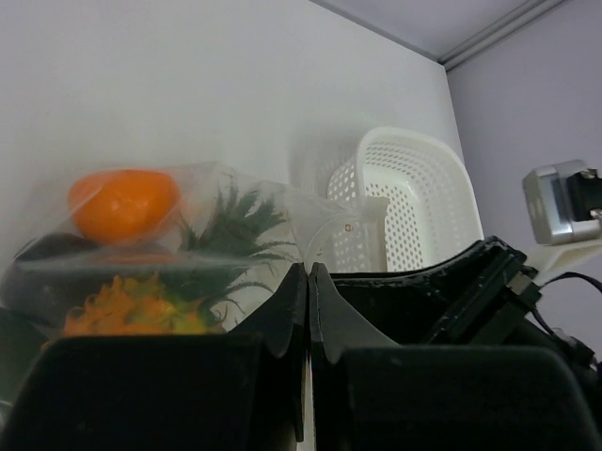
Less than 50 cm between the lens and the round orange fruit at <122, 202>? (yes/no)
yes
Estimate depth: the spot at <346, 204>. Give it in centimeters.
Maybe 42.5 cm.
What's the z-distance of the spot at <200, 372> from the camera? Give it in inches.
Maybe 1.3 in.
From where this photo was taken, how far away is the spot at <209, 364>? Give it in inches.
Depth: 1.3 in.
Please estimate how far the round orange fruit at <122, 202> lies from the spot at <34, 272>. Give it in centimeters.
My estimate is 8.6 cm.
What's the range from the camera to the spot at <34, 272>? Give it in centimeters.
Maybe 27.0 cm.
